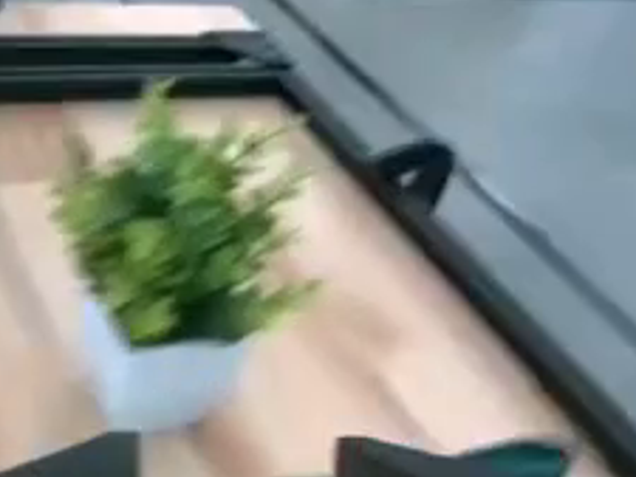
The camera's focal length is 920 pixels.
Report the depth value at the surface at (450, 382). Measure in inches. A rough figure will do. around 22 in
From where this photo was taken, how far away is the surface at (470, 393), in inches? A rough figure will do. around 22 in
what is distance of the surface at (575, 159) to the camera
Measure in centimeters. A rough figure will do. around 315 cm
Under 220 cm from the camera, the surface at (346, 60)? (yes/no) no
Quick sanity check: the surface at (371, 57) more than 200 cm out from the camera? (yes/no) yes
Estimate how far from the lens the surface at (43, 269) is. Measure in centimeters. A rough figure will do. around 53 cm
